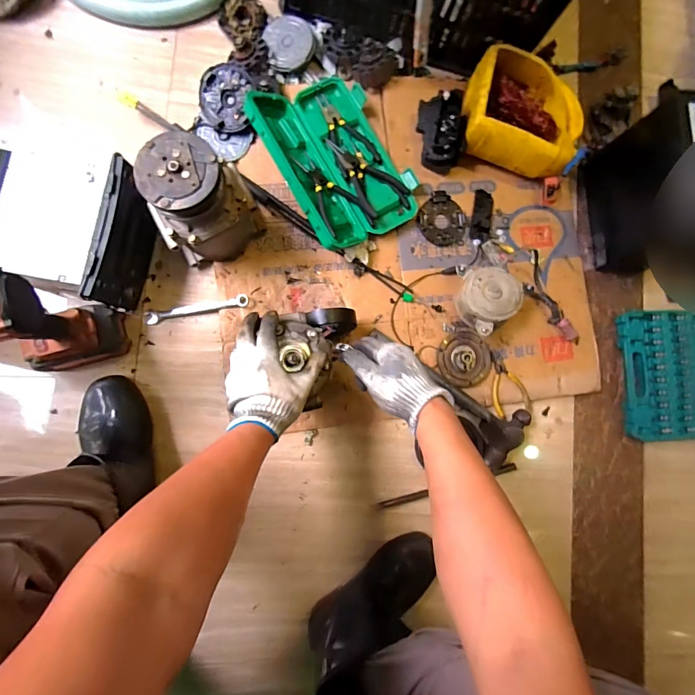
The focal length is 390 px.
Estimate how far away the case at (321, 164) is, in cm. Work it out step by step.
Endpoints: (255, 90), (349, 248)
Physical size ≈ 31.6 cm
Size in the image = sqrt((349 - 255)^2 + (248 - 90)^2) = 184 px
Distance from the camera = focal length * physical size / size in the image = 390 * 31.6 / 184 = 67.0 cm
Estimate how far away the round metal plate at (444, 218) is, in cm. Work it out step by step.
Endpoints: (440, 190), (440, 247)
Physical size ≈ 10.6 cm
Size in the image = 247 - 190 = 57 px
Distance from the camera = focal length * physical size / size in the image = 390 * 10.6 / 57 = 72.5 cm
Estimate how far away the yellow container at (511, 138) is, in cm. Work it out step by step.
Endpoints: (524, 50), (524, 177)
Physical size ≈ 23.4 cm
Size in the image = 177 - 50 = 127 px
Distance from the camera = focal length * physical size / size in the image = 390 * 23.4 / 127 = 71.9 cm
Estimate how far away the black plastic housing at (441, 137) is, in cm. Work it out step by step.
Endpoints: (445, 90), (437, 173)
Physical size ≈ 15.1 cm
Size in the image = sqrt((445 - 437)^2 + (173 - 90)^2) = 83 px
Distance from the camera = focal length * physical size / size in the image = 390 * 15.1 / 83 = 71.0 cm
